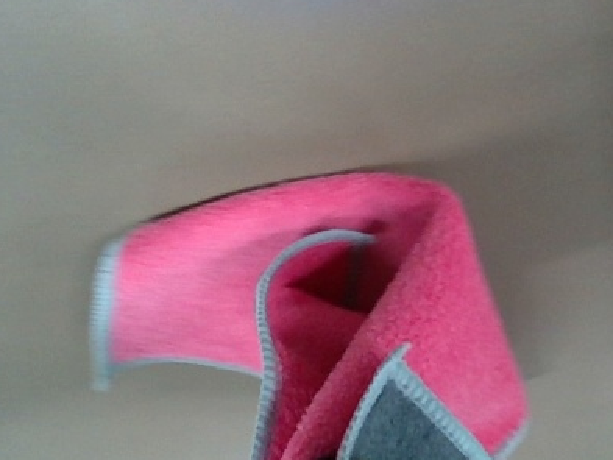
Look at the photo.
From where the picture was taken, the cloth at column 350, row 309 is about 23.6 cm away.
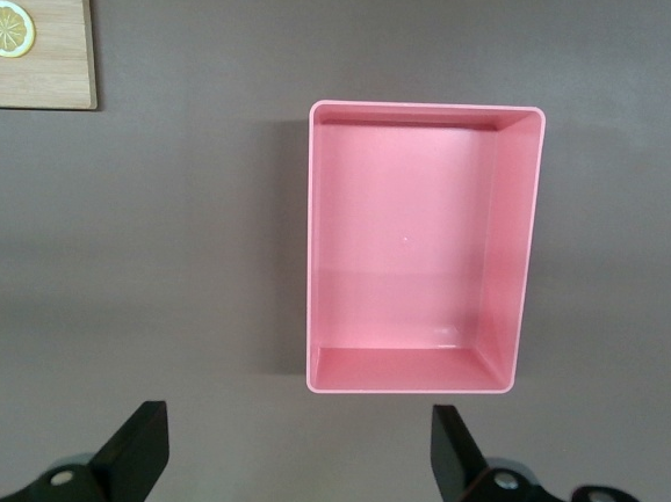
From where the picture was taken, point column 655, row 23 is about 53.2 cm away.
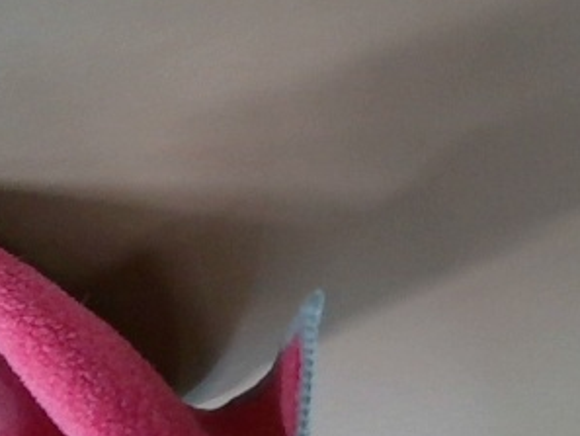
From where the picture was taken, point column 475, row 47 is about 18.2 cm away.
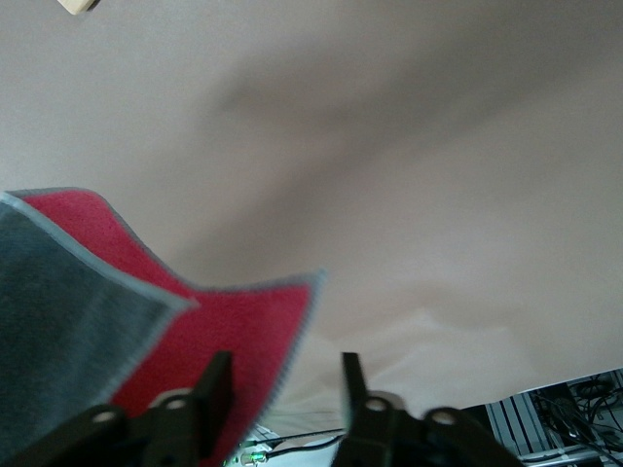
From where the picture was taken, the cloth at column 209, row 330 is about 17.3 cm away.
